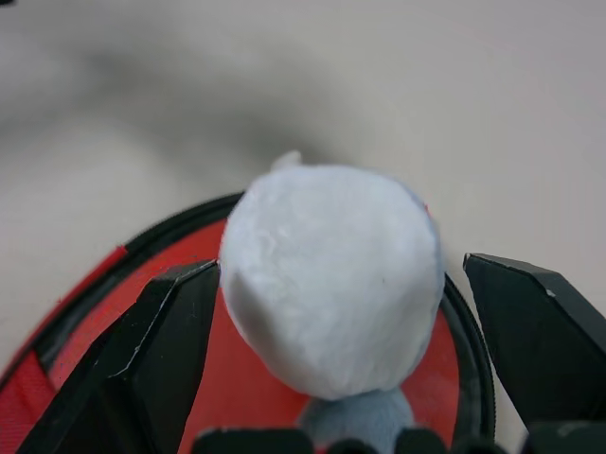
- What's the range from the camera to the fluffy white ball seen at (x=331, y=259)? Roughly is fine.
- 4 in
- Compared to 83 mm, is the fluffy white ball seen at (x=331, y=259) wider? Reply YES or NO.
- NO
